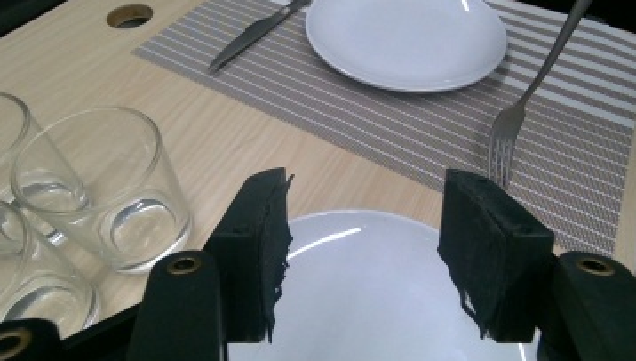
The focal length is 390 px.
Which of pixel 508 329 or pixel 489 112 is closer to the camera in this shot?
pixel 508 329

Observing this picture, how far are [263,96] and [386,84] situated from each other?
0.111m

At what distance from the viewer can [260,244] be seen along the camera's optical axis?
7.3cm

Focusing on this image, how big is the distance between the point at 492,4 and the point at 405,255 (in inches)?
13.92

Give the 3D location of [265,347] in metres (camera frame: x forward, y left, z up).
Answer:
(0.223, 0.030, -0.096)

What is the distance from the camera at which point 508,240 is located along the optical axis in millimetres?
71

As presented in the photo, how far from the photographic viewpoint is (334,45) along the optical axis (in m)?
0.380

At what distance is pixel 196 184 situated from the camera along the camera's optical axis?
29.8cm

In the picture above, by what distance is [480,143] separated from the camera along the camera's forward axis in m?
0.319

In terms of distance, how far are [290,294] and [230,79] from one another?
0.220m

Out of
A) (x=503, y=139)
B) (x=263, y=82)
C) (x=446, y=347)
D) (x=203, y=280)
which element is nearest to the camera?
(x=203, y=280)

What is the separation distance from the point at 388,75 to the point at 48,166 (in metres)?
0.272

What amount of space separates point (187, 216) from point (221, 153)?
0.225 feet

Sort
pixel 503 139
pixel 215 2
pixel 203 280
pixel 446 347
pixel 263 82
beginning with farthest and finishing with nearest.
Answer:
pixel 215 2 → pixel 263 82 → pixel 503 139 → pixel 446 347 → pixel 203 280

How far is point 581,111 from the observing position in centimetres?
34.0

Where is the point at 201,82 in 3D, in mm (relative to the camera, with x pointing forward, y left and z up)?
(366, 109, 92)

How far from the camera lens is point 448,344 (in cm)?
22.3

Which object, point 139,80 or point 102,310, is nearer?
point 102,310

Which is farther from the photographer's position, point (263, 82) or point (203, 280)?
point (263, 82)

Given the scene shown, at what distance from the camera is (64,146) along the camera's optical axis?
0.230 metres

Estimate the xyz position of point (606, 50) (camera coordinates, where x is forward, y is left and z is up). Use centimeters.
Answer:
(39.0, -30.3, 13.6)

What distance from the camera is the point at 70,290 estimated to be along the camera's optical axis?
207 mm

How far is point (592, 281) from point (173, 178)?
217 millimetres
